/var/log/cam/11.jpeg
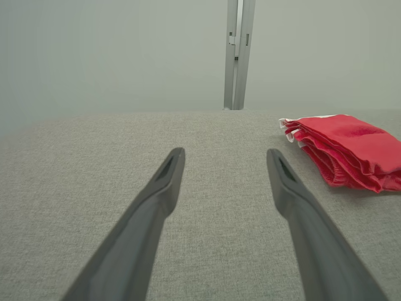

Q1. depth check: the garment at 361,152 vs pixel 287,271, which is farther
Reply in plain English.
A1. That would be the garment at 361,152.

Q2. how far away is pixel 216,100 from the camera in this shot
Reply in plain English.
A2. Roughly 77.7 centimeters.

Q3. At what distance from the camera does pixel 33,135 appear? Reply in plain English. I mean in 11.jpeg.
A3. Pixel 33,135 sits about 38.4 centimeters away.

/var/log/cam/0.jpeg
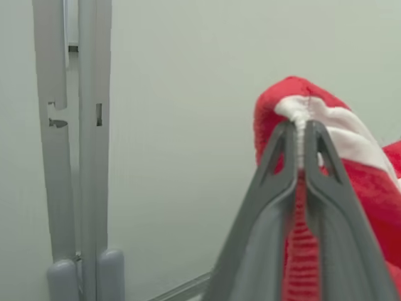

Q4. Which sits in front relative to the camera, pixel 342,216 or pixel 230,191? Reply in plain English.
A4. It's pixel 342,216.

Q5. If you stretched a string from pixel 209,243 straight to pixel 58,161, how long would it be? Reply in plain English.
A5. 37.1 centimeters

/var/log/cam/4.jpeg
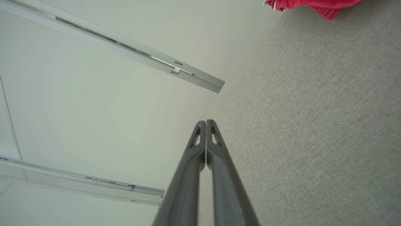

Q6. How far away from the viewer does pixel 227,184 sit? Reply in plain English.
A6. Depth: 6.1 centimeters.

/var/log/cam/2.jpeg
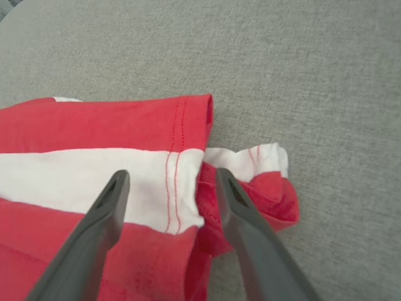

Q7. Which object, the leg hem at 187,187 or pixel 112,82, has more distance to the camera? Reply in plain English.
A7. It's pixel 112,82.

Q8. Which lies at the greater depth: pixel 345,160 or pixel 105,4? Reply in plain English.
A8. That's pixel 105,4.

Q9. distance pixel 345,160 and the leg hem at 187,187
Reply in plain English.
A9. About 7.7 centimeters apart.

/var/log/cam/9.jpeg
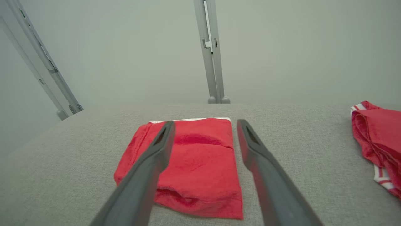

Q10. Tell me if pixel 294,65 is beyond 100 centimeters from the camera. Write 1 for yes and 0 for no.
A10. 0

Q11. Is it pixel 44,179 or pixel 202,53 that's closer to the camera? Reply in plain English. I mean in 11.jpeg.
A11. Pixel 44,179 is closest.

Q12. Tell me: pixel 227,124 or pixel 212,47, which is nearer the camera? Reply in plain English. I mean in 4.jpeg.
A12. That's pixel 227,124.

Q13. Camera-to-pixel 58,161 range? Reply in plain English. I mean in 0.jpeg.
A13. 55.8 centimeters from the camera.

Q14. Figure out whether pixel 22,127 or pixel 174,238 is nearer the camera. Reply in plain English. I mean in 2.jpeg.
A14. The closer one is pixel 174,238.

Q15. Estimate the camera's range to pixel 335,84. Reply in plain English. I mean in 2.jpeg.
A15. It's about 14.1 centimeters away.

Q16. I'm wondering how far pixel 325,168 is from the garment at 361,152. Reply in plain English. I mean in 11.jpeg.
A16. The distance is about 4.6 centimeters.

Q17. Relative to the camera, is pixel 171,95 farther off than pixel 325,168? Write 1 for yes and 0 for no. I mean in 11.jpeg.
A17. 1

